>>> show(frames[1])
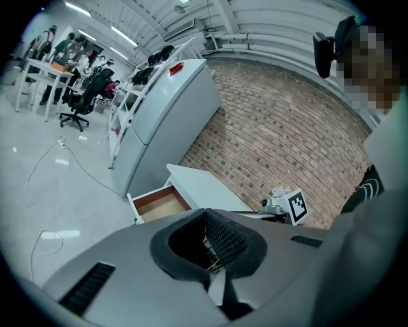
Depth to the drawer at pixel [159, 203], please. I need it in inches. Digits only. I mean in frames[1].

22.7

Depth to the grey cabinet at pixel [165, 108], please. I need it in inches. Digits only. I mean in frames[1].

26.2

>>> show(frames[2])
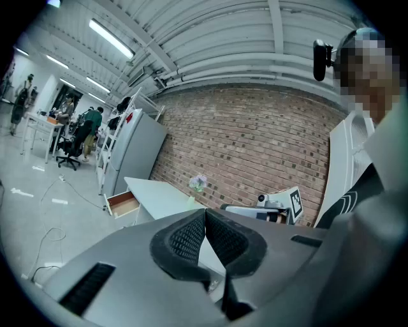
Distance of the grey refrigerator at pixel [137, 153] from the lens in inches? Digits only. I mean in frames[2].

46.9

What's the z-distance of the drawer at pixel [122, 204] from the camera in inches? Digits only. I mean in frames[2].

30.4

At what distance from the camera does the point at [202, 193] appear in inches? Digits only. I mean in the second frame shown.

43.3

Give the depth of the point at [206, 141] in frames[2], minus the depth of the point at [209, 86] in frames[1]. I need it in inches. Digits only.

18.4

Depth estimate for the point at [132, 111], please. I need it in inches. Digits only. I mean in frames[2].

45.6

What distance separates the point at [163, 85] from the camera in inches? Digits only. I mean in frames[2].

71.1

